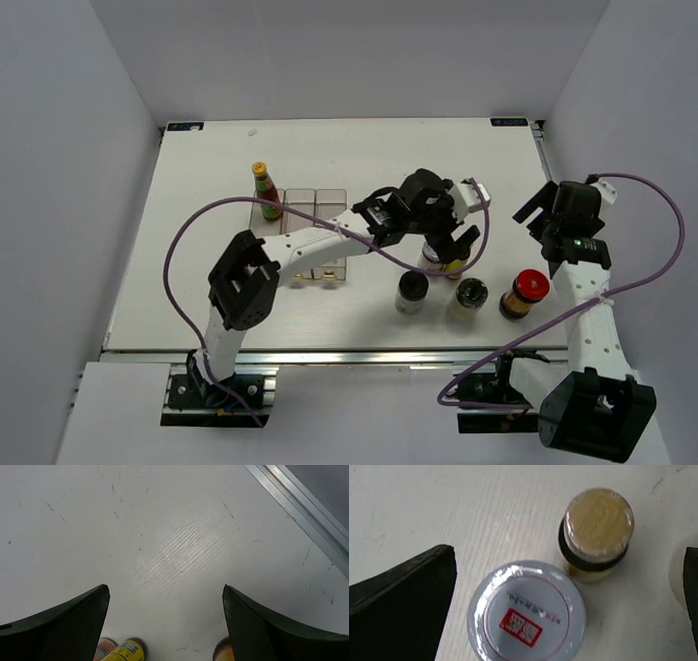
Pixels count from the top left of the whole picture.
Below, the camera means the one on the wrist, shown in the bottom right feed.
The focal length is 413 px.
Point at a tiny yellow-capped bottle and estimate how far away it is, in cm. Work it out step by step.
Pixel: (596, 532)
Endpoints: (562, 521), (628, 544)
Apparent size = √((628 - 562)² + (544 - 521)²) = 70 px
Real size ≈ 2.8 cm
Distance = focal length × real size / apparent size = 413 × 2.8 / 70 = 16.5 cm
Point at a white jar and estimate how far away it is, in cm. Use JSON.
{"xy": [528, 619], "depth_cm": 21.0}
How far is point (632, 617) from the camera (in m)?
0.304
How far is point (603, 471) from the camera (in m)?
0.324
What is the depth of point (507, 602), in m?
0.211
